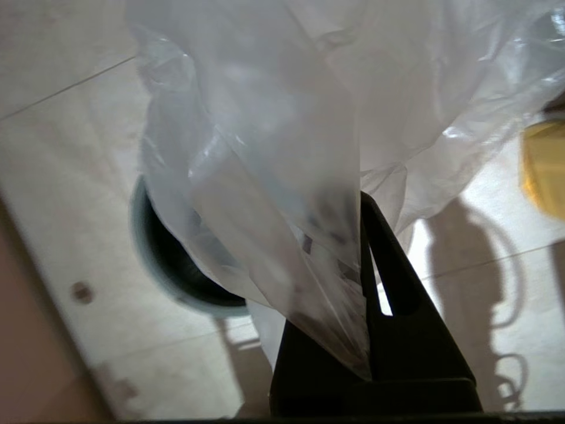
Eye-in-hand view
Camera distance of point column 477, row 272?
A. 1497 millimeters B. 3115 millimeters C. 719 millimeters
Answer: C.
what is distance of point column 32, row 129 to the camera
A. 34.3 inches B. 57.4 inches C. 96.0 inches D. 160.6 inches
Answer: A.
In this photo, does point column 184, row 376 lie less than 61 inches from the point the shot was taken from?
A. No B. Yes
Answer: B.
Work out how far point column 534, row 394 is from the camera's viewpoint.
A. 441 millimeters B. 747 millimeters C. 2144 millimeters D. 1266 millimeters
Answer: B.
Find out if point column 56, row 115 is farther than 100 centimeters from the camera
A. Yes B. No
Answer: B.
